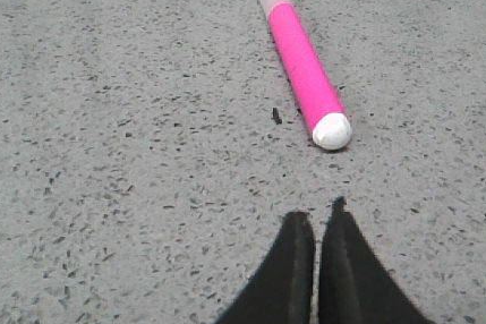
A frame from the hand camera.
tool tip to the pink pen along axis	128mm
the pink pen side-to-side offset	Left 5mm
